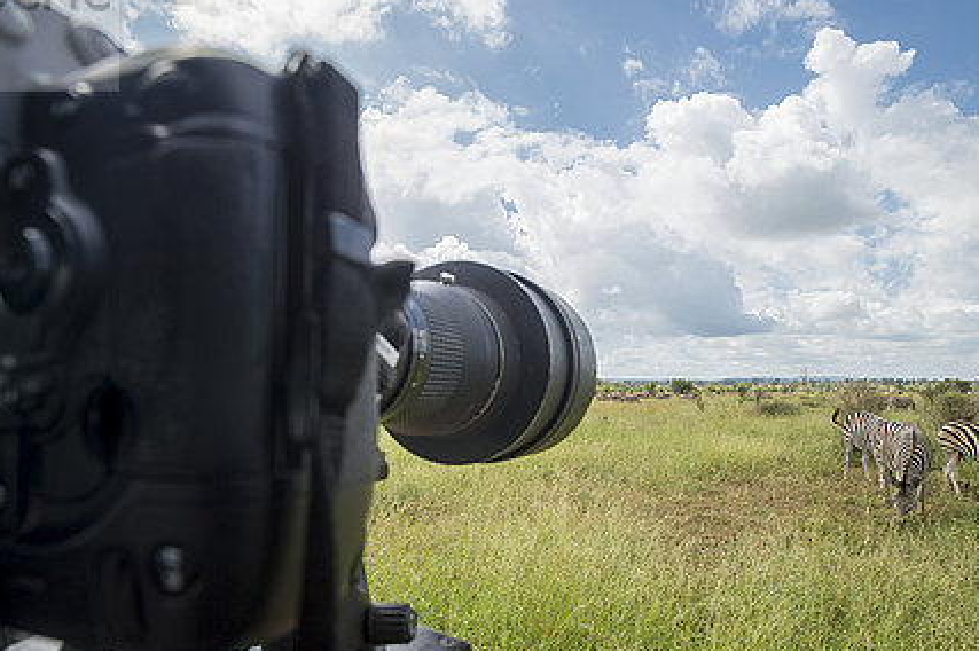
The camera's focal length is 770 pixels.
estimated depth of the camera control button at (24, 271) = 18 cm.
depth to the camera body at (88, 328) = 19 cm.
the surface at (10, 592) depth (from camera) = 20 cm.
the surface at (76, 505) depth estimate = 19 cm.
